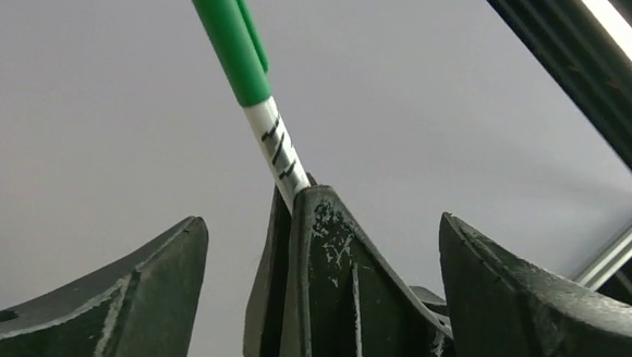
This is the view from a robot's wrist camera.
Question: How far is point (154, 330) from point (533, 105)?
(A) 54.3 cm
(B) 37.0 cm
(C) 79.7 cm
Answer: C

Question: how much behind point (368, 337) is point (89, 111)
(A) 79.6 cm
(B) 56.3 cm
Answer: B

Question: How far from the camera would you say point (533, 105) is?
(A) 170.6 cm
(B) 35.3 cm
(C) 77.6 cm
Answer: C

